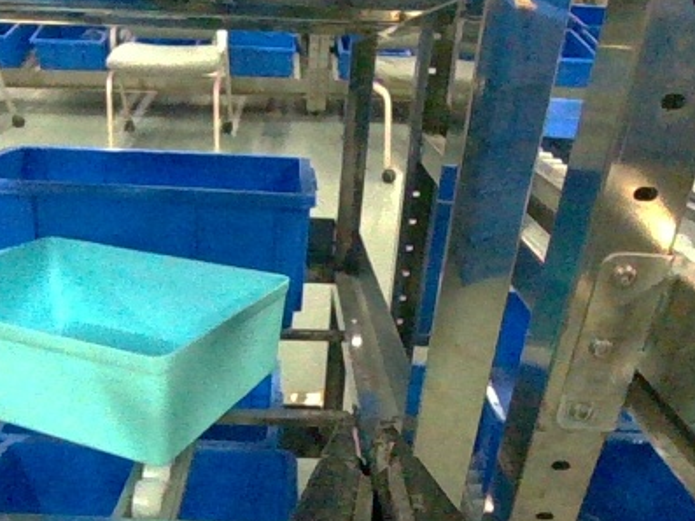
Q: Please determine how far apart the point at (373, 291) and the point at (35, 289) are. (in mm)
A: 415 mm
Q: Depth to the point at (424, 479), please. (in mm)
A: 84 mm
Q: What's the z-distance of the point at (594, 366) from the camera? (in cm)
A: 43.5 cm
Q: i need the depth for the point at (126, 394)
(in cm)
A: 54.6 cm
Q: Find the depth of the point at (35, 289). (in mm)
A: 810 mm
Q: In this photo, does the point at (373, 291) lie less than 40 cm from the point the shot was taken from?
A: Nope
